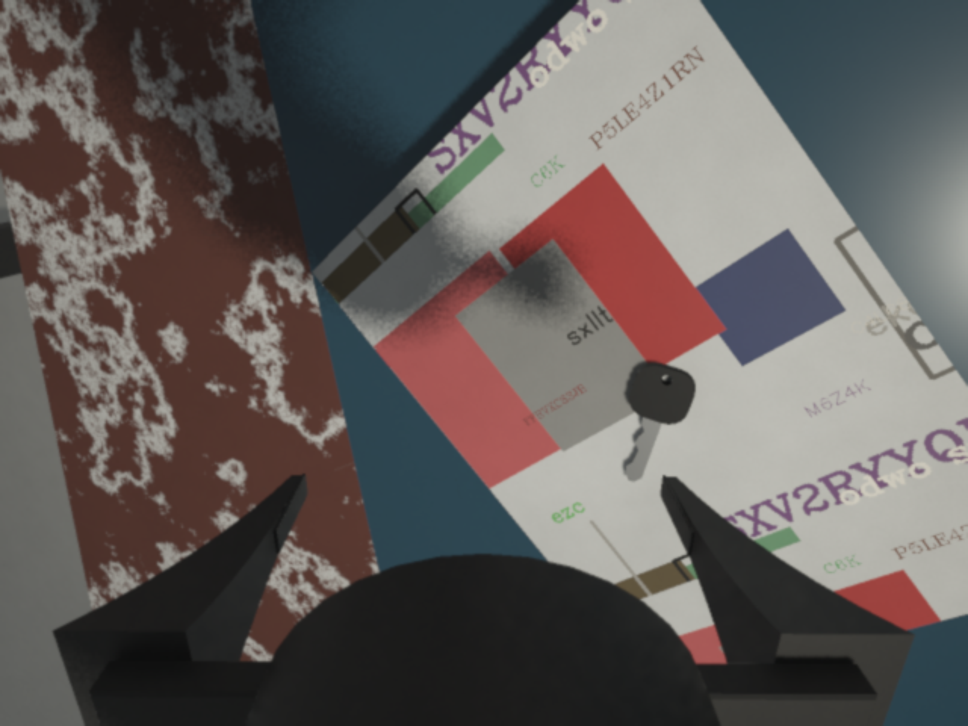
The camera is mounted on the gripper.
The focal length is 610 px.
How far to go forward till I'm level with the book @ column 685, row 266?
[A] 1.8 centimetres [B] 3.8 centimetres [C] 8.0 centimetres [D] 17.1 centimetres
[C] 8.0 centimetres
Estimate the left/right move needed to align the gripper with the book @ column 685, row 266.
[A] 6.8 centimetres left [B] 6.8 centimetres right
[B] 6.8 centimetres right
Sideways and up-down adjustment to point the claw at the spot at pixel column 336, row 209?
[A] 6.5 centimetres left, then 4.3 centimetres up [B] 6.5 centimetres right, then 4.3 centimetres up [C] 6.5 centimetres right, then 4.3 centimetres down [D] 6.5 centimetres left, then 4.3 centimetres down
[A] 6.5 centimetres left, then 4.3 centimetres up
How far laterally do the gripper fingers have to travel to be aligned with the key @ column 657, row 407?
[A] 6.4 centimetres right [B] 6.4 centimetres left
[A] 6.4 centimetres right
